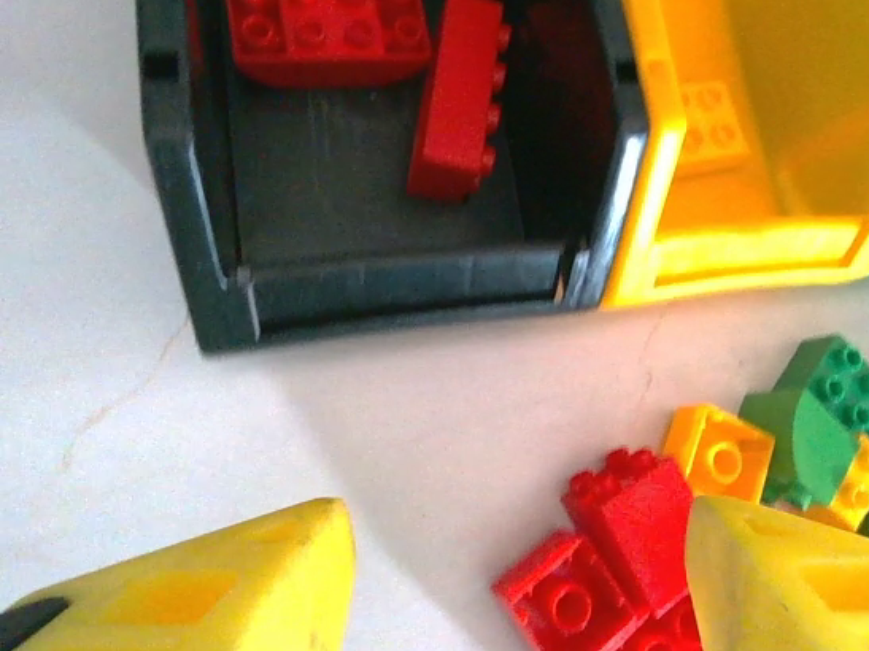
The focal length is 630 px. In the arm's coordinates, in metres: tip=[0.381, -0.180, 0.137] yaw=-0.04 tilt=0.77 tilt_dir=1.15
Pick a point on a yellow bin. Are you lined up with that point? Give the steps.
Yellow bin: at (795, 61)
Where the gripper would land, going straight down: (395, 494)
Offset right in the image ≈ 0.151 m
Offset up in the image ≈ 0.169 m
Image right, in the arm's axes = (cos(yaw), sin(yaw)) = (cos(-0.04), sin(-0.04)) = (0.999, -0.040)
Image up, in the arm's axes = (-sin(yaw), cos(yaw)) = (0.040, 0.999)
Move = offset right × image right + offset up × image up = 0.151 × (0.999, -0.040) + 0.169 × (0.040, 0.999) = (0.158, 0.163) m
New position = tip + move = (0.381, -0.180) + (0.158, 0.163) = (0.539, -0.017) m
Length of the move = √(0.158² + 0.163²) = 0.227 m
Lined up (within 0.02 m)? 0.227 ≥ 0.02, so no
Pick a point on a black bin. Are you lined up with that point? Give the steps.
Black bin: at (191, 235)
Where the gripper would land, going straight down: (395, 494)
Offset right in the image ≈ -0.058 m
Offset up in the image ≈ 0.061 m
Image right, in the arm's axes = (cos(yaw), sin(yaw)) = (cos(-0.04), sin(-0.04)) = (0.999, -0.040)
Image up, in the arm's axes = (-sin(yaw), cos(yaw)) = (0.040, 0.999)
Move = offset right × image right + offset up × image up = -0.058 × (0.999, -0.040) + 0.061 × (0.040, 0.999) = (-0.056, 0.063) m
New position = tip + move = (0.381, -0.180) + (-0.056, 0.063) = (0.325, -0.117) m
Length of the move = √((-0.056)² + 0.063²) = 0.084 m
Lined up (within 0.02 m)? 0.084 ≥ 0.02, so no
